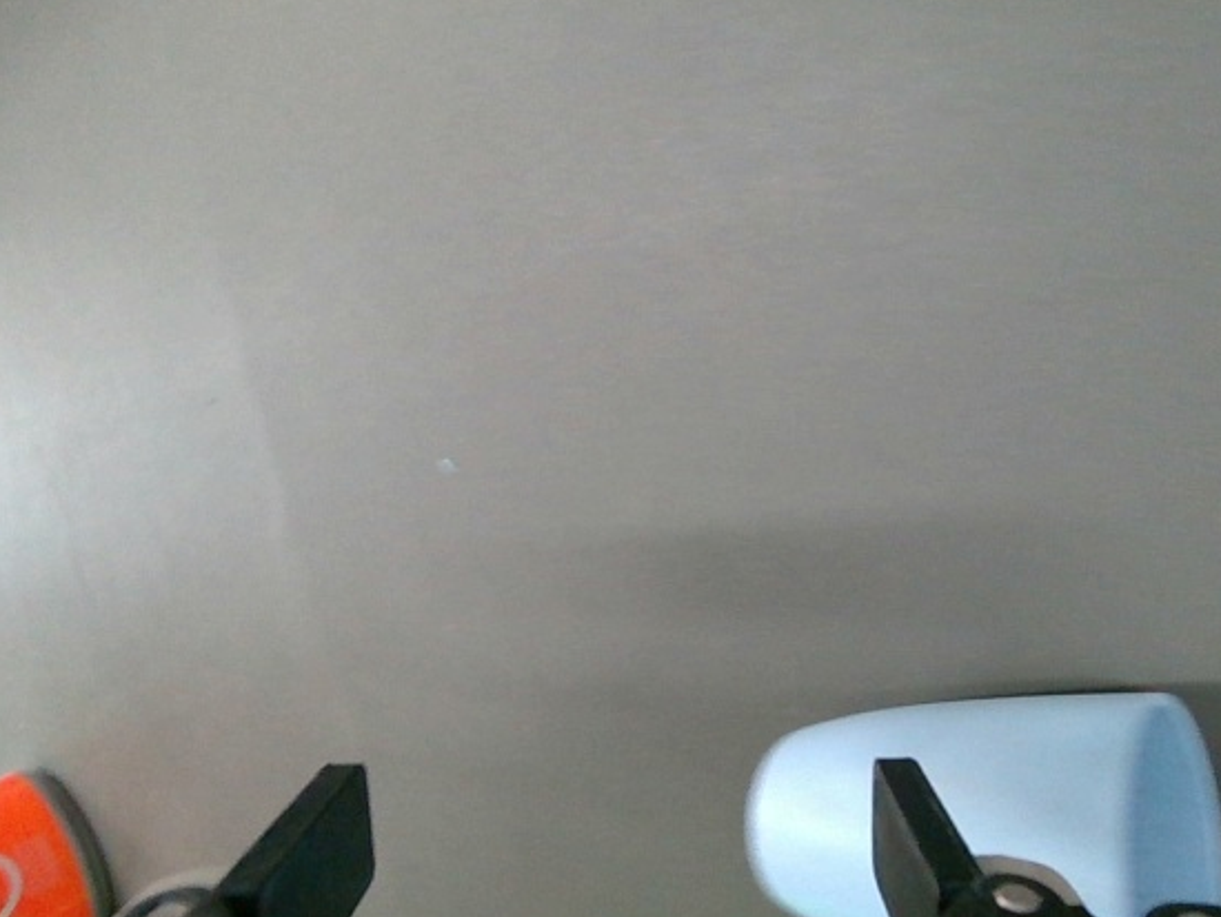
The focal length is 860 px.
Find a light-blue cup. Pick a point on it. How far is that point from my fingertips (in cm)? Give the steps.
Where the fingertips would meet: pixel (625, 816), depth ≈ 16.4 cm
Light-blue cup: pixel (1088, 787), depth ≈ 18.7 cm
Forward = object depth − fingertip depth = 18.7 − 16.4 = 2.3 cm
Right of the fingertips ≈ 10.0 cm
Down from the fingertips ≈ 0.2 cm
Distance = √(forward² + right² + down²) = √(2.3² + 10.0² + 0.2²) = 10.3 cm
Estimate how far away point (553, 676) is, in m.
0.361
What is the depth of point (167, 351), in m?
0.485
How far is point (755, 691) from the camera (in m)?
0.303
